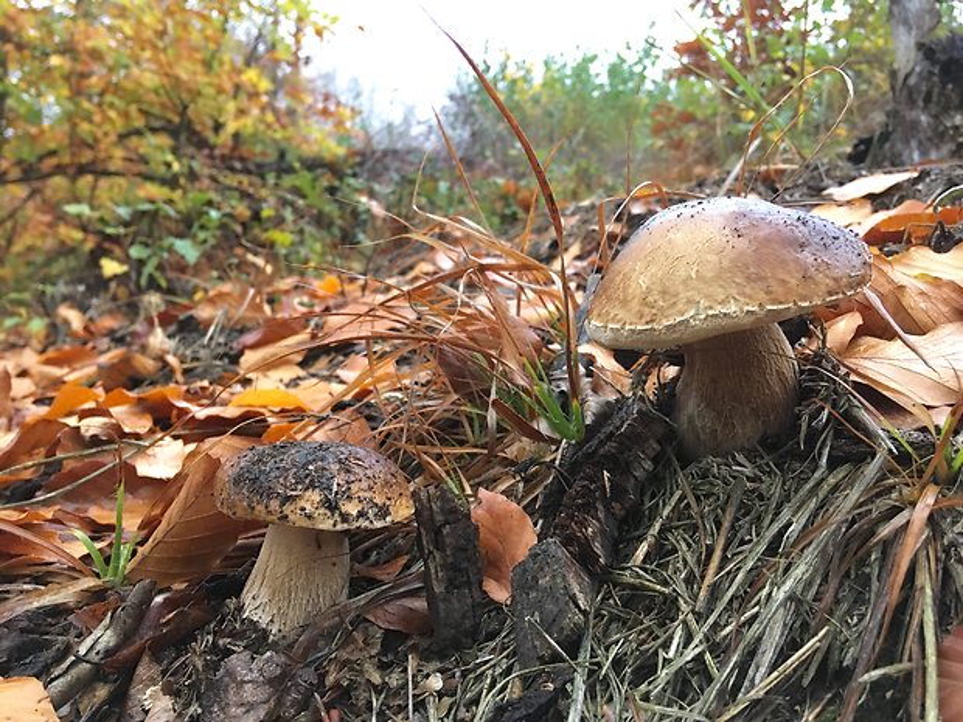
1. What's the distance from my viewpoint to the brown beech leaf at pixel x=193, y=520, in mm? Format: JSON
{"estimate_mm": 331}
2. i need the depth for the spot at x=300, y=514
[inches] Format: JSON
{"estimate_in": 11.5}
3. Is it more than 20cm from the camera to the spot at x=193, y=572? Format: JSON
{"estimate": true}
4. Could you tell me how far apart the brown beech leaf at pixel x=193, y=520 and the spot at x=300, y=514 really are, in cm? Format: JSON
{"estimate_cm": 6.1}
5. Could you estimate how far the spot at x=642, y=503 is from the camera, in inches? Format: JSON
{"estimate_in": 12.5}
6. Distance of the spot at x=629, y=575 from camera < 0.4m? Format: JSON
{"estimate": true}
